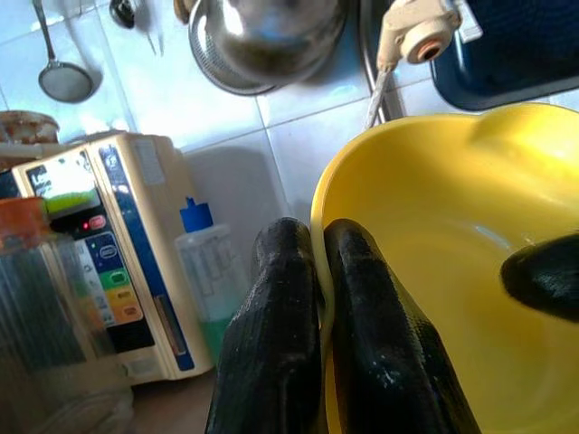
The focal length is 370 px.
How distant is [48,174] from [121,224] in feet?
0.308

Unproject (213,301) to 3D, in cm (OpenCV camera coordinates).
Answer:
(-8.1, 8.5, 36.6)

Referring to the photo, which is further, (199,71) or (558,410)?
(199,71)

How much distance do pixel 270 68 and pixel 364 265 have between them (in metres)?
0.417

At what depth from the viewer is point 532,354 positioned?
0.131 metres

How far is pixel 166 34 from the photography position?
0.517 m

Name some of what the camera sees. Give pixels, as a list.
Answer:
- yellow bowl (444, 271)

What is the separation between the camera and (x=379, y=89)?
0.403 m

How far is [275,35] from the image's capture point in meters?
0.416

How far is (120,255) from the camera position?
0.375 m

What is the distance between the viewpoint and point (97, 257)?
378 mm

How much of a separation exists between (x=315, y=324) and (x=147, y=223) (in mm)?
342

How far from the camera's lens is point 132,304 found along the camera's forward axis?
0.380 m

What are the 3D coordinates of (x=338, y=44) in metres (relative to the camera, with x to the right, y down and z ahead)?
(0.062, -0.235, 0.494)

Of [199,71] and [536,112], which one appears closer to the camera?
[536,112]

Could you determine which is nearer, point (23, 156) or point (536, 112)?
point (536, 112)

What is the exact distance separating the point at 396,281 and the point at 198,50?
50.1 cm

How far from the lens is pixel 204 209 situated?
379 millimetres
